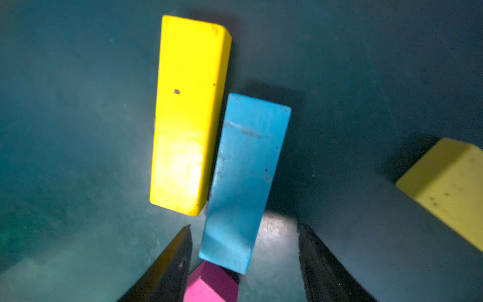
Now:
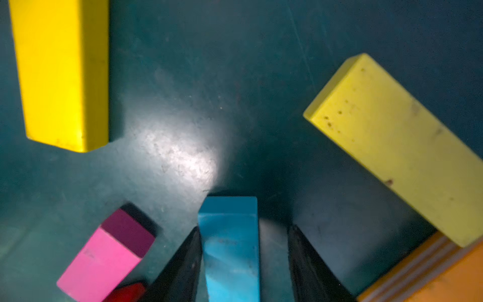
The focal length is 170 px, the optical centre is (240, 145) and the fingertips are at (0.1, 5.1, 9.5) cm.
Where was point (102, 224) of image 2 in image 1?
[202, 276]
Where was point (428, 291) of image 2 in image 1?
out of view
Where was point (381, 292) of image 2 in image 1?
out of view
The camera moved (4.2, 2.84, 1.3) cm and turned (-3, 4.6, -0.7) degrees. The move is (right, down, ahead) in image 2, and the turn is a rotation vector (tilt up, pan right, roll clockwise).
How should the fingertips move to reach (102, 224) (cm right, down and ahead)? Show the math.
Same point in image 1: (202, 276)
Lens distortion: small
Corrected for the turn = (202, 276) rotated by (3, -4.6, 0.7) degrees = (188, 264)
Parallax in x = 188 - 102 = 86 px
Pixels from centre = 188 - 240 = -52 px
Depth = (focal length * move right - pixels from centre * move ahead) / parallax = (170 * 4.2 - (-52) * 1.3) / 86 = (714 - (-67.6)) / 86 = 781.6 / 86 = 9.1 cm
Right of the camera: about -7.4 cm
Down from the camera: about 4.0 cm
From the fingertips = (right, down, depth) - fingertips = (-7.4, 4.0, 9.1) - (0.1, 5.1, 9.5) = (-7.5, -1.1, -0.4) cm
Would the fingertips close on that exact spot? no
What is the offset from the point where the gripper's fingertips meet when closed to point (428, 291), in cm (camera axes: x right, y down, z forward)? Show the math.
Same point in image 1: out of view, so can't triangulate
Depth: about 8.1 cm
Right of the camera: about 9.0 cm
Down from the camera: about 6.5 cm
From the fingertips = (right, down, depth) - fingertips = (9.0, 6.5, 8.1) - (0.1, 5.1, 9.5) = (8.9, 1.4, -1.4) cm
Would the fingertips close on that exact spot? no
